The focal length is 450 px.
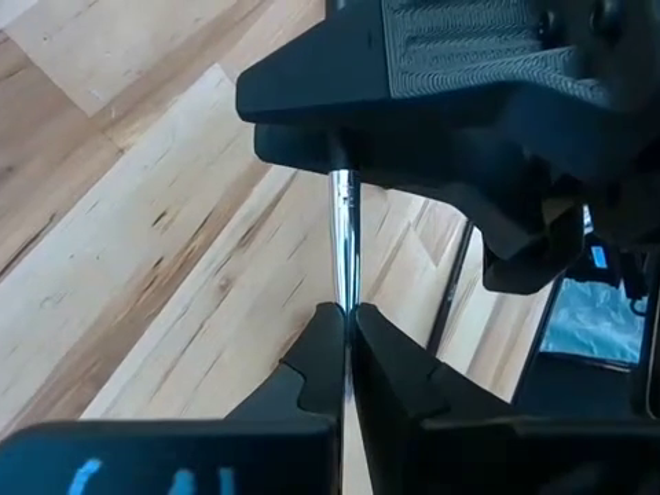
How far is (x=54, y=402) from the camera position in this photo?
0.13 m

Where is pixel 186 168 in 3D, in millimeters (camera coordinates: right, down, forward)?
(-50, -28, 154)

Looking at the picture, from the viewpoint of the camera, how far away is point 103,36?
0.13m

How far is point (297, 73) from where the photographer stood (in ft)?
0.31

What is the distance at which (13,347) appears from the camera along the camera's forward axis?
12.1cm

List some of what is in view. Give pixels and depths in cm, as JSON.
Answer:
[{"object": "silver ferrule", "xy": [344, 281], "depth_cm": 10.5}]

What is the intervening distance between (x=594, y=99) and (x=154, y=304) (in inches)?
5.35

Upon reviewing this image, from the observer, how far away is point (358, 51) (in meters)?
0.09

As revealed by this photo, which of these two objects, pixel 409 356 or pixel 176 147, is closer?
pixel 409 356

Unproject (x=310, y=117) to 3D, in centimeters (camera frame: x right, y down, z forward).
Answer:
(-0.4, -2.8, 9.6)

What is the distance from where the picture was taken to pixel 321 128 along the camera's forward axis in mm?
99

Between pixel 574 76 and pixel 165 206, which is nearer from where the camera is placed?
pixel 574 76

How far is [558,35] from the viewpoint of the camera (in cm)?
8.1

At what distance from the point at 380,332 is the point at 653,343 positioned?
7.5 centimetres

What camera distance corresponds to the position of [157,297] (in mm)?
151

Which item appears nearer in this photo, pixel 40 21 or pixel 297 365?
pixel 297 365

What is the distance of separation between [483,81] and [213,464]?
72mm

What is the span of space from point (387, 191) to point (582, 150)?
0.16 m
